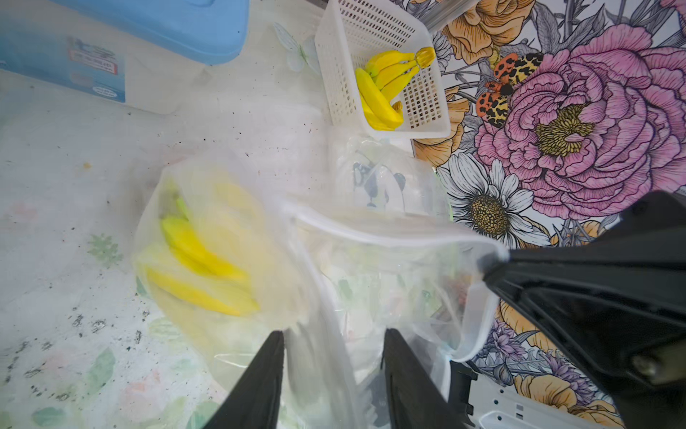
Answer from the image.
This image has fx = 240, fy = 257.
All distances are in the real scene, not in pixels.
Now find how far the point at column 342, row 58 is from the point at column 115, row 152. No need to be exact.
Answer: About 0.34 metres.
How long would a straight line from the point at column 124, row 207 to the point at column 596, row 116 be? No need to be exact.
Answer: About 0.80 metres.
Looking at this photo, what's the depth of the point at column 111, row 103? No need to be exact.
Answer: About 0.26 metres.
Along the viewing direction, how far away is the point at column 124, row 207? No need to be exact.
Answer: About 0.26 metres.
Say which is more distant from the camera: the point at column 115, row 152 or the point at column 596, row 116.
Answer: The point at column 596, row 116.
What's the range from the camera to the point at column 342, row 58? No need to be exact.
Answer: About 0.40 metres.
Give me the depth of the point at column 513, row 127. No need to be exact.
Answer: About 0.60 metres.
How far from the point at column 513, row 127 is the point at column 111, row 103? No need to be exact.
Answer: About 0.76 metres.
